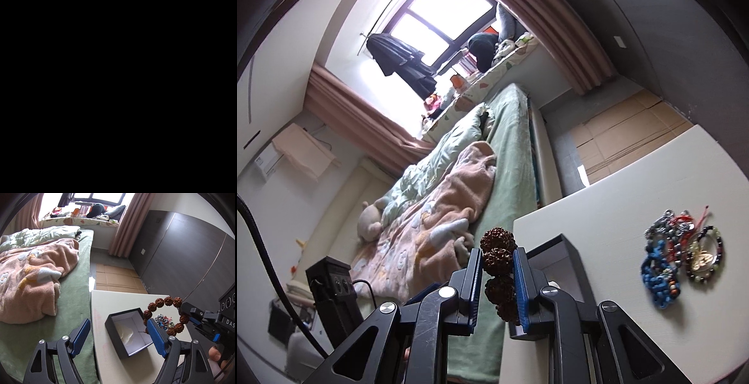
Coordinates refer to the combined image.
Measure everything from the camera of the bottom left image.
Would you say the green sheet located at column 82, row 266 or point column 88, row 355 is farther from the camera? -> The green sheet located at column 82, row 266 is more distant.
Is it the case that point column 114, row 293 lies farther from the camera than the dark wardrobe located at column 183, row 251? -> nope
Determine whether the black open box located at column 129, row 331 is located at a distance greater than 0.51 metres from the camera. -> nope
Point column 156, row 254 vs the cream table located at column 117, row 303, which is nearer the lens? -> The cream table located at column 117, row 303, it seems.
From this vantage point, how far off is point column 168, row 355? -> That's 5.3 centimetres.
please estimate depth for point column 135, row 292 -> 111.7 centimetres or so.
